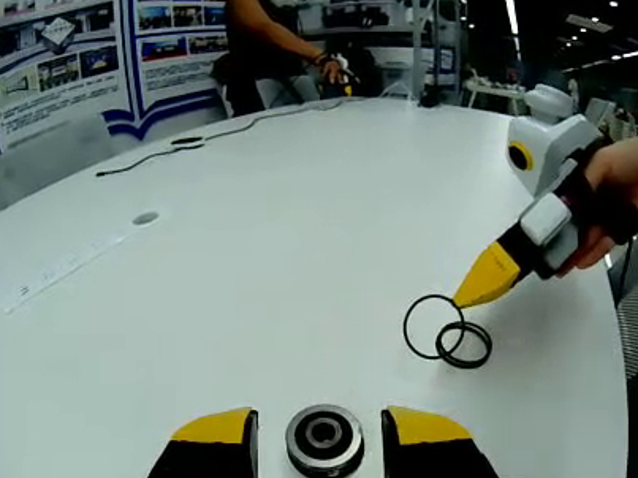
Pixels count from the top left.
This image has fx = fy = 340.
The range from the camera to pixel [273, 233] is 397 mm.
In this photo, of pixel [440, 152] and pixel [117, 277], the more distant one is pixel [440, 152].
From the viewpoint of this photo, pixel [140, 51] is 1778 mm away.
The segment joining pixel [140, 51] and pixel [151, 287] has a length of 2230 mm.
